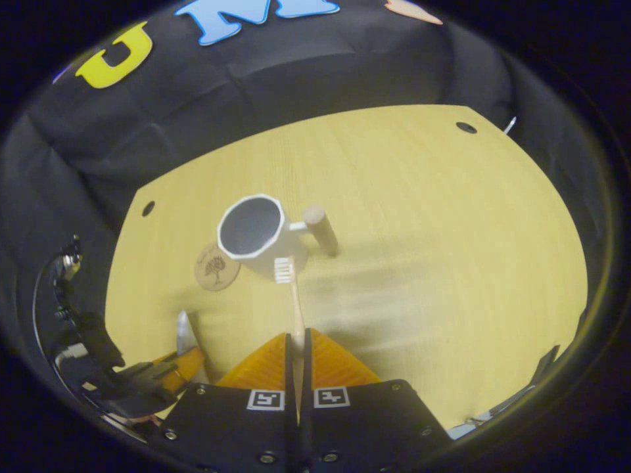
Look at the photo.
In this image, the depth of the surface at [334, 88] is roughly 41.6 cm.
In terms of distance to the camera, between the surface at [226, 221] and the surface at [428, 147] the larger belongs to the surface at [428, 147].
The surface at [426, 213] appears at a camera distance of 28.7 cm.
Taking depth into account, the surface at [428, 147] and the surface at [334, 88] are 29.3 cm apart.
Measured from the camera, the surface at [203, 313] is 27.7 cm away.
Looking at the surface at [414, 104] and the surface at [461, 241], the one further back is the surface at [414, 104].
